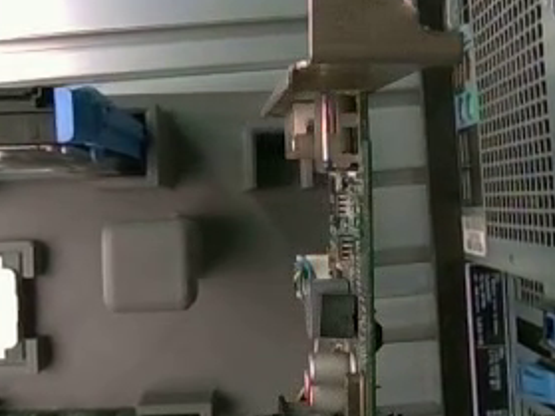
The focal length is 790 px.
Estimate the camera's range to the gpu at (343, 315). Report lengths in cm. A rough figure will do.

15

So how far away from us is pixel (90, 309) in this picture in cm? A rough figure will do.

39

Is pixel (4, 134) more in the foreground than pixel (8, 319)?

Yes

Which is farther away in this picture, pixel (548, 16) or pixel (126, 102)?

pixel (126, 102)

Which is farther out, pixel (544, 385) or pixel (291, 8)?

pixel (291, 8)

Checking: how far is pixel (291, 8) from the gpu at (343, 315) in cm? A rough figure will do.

27

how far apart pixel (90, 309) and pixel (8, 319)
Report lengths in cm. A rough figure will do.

4

